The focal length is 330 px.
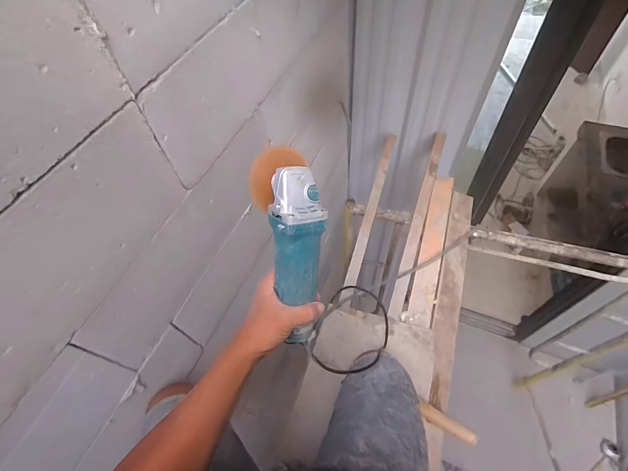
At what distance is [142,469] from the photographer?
0.38 m

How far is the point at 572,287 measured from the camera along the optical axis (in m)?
2.00

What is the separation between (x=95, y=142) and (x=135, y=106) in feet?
0.26

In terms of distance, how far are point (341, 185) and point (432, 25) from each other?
750 mm

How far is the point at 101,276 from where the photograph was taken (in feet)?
1.68

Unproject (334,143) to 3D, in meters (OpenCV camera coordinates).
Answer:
(0.085, -0.383, 1.377)

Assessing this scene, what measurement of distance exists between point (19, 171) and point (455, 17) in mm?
1160

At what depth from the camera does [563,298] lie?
2053 millimetres

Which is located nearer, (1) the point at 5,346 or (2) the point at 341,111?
(1) the point at 5,346

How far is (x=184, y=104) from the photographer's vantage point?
56.3 centimetres

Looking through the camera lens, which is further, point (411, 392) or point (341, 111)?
point (341, 111)

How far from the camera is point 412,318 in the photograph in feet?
3.14

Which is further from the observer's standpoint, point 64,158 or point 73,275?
point 73,275

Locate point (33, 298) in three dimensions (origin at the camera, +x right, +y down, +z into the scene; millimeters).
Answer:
(-363, 82, 429)

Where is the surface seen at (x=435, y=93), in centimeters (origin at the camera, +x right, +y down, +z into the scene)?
(45.5, -53.1, 124.2)

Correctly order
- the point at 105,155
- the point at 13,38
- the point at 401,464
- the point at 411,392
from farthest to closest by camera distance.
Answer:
the point at 411,392 → the point at 401,464 → the point at 105,155 → the point at 13,38

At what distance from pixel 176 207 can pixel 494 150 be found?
1.38m

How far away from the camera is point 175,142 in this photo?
1.863 feet

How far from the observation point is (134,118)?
0.48 m

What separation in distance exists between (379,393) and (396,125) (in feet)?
3.72

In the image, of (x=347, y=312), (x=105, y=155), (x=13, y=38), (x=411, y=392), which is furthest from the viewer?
(x=347, y=312)

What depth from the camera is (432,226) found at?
112.1 centimetres

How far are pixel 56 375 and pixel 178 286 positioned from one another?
0.25 m
